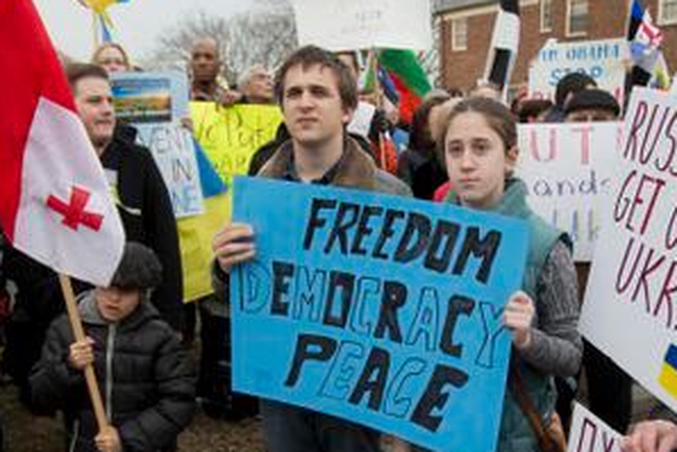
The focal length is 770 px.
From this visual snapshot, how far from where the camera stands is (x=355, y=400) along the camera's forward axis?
2.67 meters

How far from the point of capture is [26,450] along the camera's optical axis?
4501 millimetres

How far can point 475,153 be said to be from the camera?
2.62m

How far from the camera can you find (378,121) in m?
5.95

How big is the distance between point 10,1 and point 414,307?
160 cm

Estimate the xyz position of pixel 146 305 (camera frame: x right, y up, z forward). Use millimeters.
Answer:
(-750, -320, 3012)

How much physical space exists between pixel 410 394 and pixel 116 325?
117cm

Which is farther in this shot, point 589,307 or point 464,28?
point 464,28

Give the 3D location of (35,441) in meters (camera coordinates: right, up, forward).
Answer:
(-1.87, -1.33, 4.62)

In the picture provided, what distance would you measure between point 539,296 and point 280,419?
1.12 meters

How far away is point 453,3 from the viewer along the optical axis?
142 ft

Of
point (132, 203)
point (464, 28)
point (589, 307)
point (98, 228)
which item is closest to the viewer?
point (589, 307)

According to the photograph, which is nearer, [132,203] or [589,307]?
[589,307]

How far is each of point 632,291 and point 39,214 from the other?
190 cm

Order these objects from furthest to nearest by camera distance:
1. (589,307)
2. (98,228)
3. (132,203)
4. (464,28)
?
1. (464,28)
2. (132,203)
3. (98,228)
4. (589,307)

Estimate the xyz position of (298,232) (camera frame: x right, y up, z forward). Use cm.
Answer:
(-14, -3, 273)

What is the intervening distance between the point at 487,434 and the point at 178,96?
3.68 meters

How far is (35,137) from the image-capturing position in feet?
8.59

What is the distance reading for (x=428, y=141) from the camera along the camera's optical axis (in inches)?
229

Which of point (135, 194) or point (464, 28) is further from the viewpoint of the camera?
point (464, 28)

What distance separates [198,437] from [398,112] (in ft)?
13.9

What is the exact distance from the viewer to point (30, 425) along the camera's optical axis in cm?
484

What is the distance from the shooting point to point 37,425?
4.84 meters
